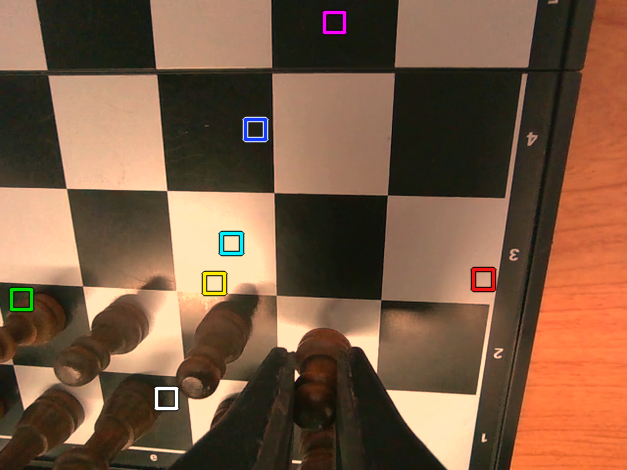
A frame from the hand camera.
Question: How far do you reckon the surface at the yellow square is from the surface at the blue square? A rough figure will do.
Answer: 0.05 m

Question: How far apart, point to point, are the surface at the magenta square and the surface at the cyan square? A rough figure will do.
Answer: 0.07 m

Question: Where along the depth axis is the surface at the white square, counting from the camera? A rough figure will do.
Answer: 0.13 m

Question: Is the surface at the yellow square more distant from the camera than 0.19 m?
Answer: no

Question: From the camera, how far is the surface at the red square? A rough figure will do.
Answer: 0.11 m

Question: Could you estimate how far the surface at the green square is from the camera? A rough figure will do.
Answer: 0.13 m

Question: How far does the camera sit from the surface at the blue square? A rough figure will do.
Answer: 0.10 m

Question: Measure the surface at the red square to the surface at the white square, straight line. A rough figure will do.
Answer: 0.11 m

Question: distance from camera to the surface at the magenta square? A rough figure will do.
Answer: 0.10 m

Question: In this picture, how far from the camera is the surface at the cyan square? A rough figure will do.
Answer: 0.11 m

